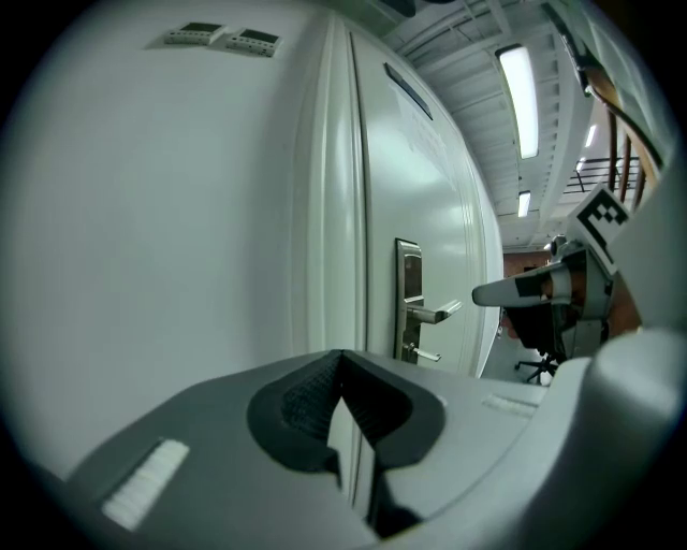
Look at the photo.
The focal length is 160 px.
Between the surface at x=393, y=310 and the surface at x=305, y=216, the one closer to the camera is the surface at x=305, y=216.
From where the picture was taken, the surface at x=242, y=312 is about 130 mm away.
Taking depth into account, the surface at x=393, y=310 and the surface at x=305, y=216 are 191 mm apart.
